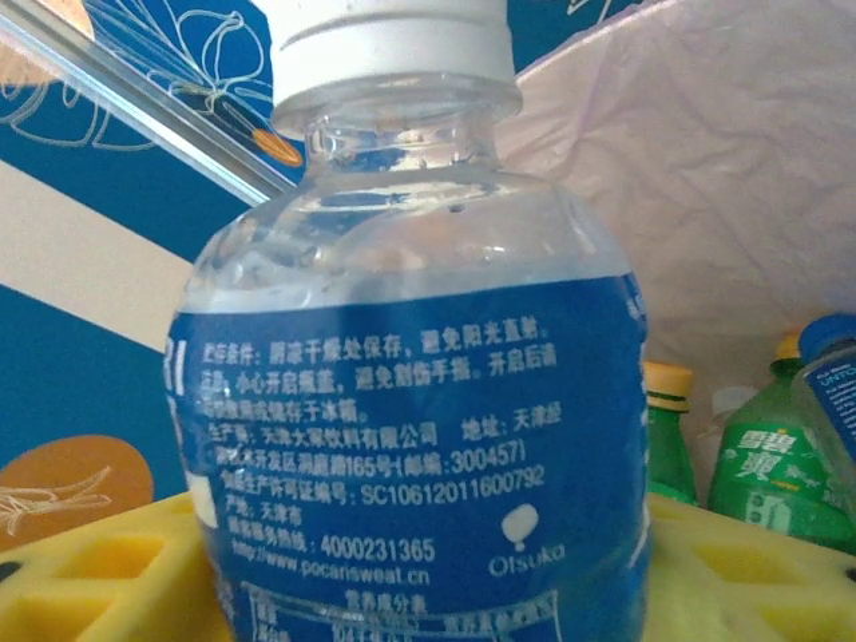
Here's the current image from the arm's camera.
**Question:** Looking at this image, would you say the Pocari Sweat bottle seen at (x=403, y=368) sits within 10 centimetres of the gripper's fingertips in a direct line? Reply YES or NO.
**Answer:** YES

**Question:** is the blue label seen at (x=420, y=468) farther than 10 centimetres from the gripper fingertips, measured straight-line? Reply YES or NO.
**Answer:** NO

